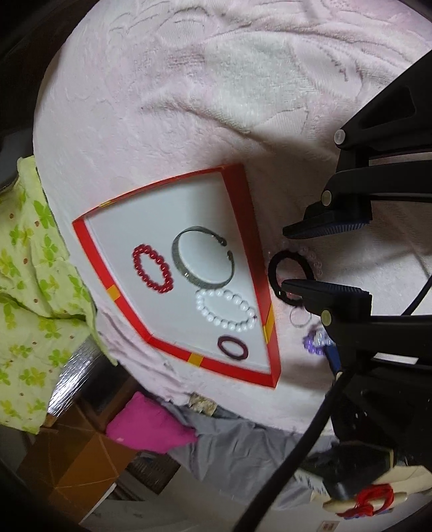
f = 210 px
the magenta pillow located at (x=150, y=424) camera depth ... 24.5 inches
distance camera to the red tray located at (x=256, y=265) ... 5.7 inches
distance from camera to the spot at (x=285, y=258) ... 6.0 inches
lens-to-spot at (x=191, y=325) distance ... 10.7 inches
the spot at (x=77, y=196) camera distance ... 9.8 inches
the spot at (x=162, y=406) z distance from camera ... 27.3 inches
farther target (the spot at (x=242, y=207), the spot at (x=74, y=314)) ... The spot at (x=74, y=314)
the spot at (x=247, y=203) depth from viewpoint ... 5.2 inches
